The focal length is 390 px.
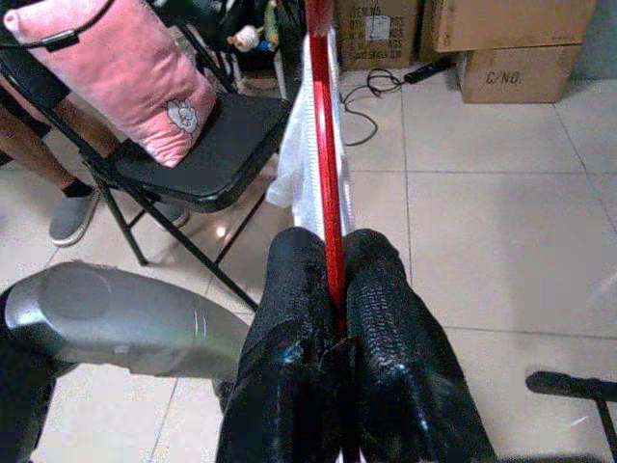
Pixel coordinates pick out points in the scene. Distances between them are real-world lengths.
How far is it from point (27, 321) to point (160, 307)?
4.20 inches

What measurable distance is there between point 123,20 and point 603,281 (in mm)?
1228

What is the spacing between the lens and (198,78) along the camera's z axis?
905 mm

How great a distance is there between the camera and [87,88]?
0.757 m

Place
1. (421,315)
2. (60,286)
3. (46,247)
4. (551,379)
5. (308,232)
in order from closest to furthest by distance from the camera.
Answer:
(421,315) < (308,232) < (60,286) < (551,379) < (46,247)

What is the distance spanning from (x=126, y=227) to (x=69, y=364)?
2.603ft

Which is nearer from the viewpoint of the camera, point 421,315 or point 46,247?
point 421,315

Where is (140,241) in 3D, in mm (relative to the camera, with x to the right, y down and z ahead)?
(-568, 54, 1264)

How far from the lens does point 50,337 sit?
29.4 centimetres

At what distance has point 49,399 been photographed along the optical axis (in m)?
0.313

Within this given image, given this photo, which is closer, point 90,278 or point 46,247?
point 90,278

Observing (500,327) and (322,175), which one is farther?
(500,327)

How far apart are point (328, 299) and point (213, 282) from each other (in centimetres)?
110.7

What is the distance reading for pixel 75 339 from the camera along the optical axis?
303 mm

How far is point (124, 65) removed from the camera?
2.527 ft

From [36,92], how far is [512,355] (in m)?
1.143

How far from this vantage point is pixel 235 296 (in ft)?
3.541

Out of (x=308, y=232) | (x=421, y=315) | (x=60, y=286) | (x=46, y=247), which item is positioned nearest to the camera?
(x=421, y=315)

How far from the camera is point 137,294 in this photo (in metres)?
0.358

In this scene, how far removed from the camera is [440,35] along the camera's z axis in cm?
129.1

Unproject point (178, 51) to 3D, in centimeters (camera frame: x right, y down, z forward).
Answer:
(-30.4, -38.8, 86.9)

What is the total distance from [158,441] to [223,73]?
91.1 centimetres

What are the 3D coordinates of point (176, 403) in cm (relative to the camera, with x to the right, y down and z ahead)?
(-32.7, 42.3, 91.7)
